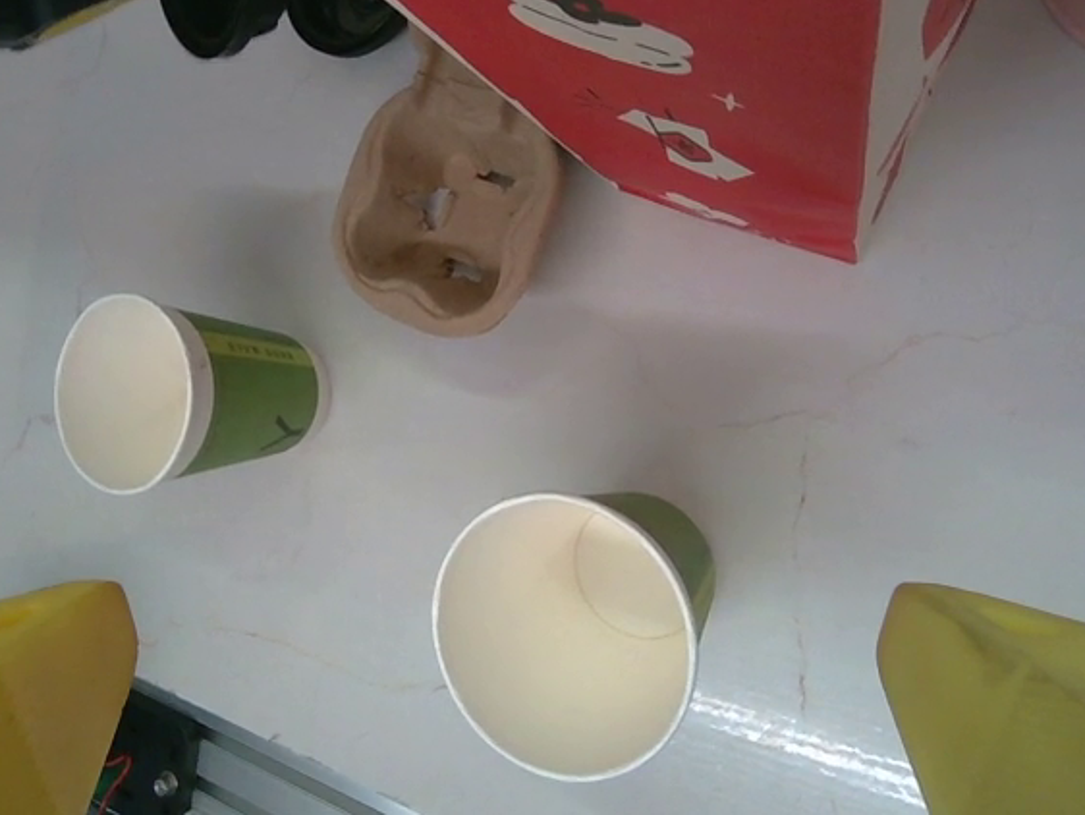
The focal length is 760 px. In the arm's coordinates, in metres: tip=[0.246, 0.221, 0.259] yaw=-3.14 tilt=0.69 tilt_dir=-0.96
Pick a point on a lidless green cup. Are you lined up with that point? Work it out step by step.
Lidless green cup: pixel (166, 394)
Where the gripper would land if lowered straight down: (757, 476)
Offset right in the image: about -0.284 m
Offset up in the image: about 0.034 m
Image right, in the arm's axes = (cos(yaw), sin(yaw)) = (cos(-3.14), sin(-3.14)) = (-1.000, -0.002)
Image up, in the arm's axes = (-sin(yaw), cos(yaw)) = (0.002, -1.000)
Move = offset right * image right + offset up * image up = -0.284 * (-1.000, -0.002) + 0.034 * (0.002, -1.000) = (0.284, -0.033) m
New position = tip + move = (0.246, 0.221) + (0.284, -0.033) = (0.530, 0.188) m
Length of the move = sqrt(0.284^2 + (-0.033)^2) = 0.286 m
Lined up (within 0.02 m)? 0.286 >= 0.02, so no
